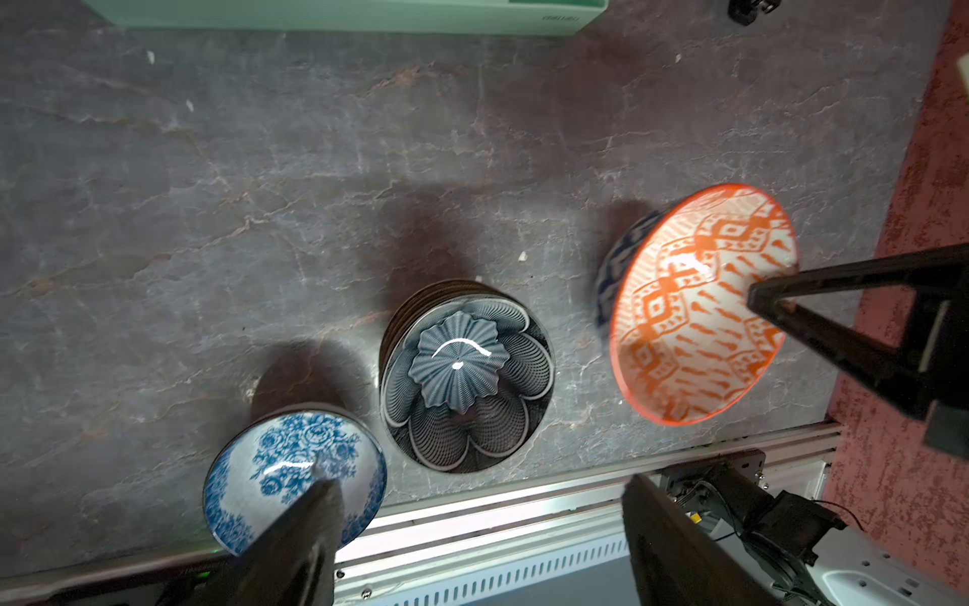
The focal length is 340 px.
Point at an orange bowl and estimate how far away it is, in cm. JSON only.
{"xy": [694, 348], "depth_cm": 21.4}
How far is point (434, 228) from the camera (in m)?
0.29
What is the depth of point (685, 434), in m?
0.46
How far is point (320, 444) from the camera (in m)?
0.29
